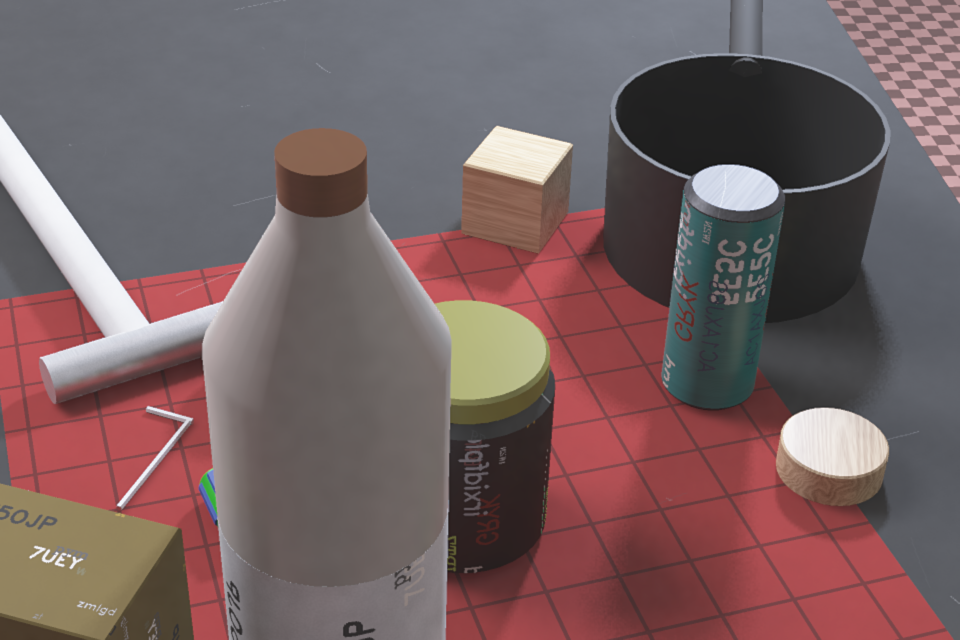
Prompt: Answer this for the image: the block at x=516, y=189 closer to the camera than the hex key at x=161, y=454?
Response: no

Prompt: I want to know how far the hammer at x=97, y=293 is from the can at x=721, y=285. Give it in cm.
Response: The distance from the hammer at x=97, y=293 to the can at x=721, y=285 is 36 cm.

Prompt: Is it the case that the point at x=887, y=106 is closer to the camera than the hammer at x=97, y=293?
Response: no

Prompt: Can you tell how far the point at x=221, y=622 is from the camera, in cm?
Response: The point at x=221, y=622 sits 78 cm from the camera.

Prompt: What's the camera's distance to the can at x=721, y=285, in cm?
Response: The range from the camera to the can at x=721, y=285 is 86 cm.

